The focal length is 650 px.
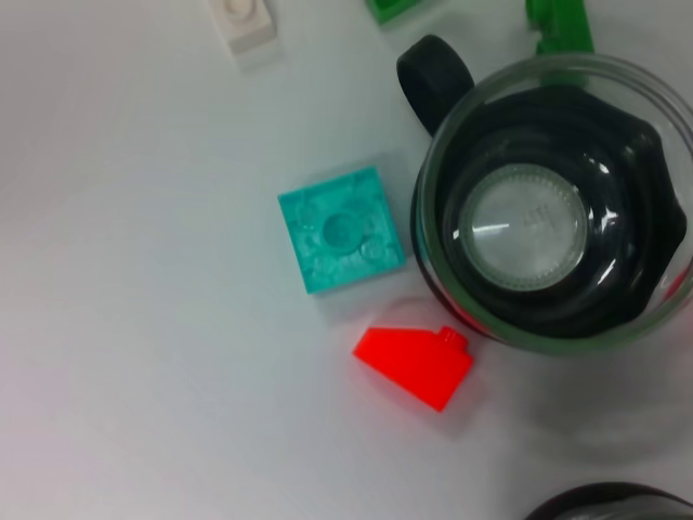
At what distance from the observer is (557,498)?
210 millimetres

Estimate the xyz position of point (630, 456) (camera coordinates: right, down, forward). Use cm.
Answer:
(8.8, 6.2, 21.0)

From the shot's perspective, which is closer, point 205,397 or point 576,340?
point 576,340

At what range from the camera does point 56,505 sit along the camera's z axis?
20.7cm

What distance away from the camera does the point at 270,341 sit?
211mm

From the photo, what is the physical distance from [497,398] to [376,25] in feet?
0.421

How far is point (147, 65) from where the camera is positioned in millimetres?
216

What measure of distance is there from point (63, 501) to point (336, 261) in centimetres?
11.3

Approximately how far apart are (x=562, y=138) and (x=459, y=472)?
11.0 cm

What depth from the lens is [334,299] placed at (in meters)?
0.212

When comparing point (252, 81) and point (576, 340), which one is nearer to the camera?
point (576, 340)

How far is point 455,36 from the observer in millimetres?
218

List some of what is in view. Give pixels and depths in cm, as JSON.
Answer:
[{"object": "teal block", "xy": [341, 230], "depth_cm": 20.9}, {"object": "red wedge block", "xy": [417, 363], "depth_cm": 20.4}]

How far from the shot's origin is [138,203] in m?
0.213

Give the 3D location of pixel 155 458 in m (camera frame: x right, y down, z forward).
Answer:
(-0.062, 0.062, 0.208)

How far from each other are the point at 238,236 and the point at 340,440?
0.240ft

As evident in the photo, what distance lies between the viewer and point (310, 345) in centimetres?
21.1

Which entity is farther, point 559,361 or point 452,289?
point 559,361
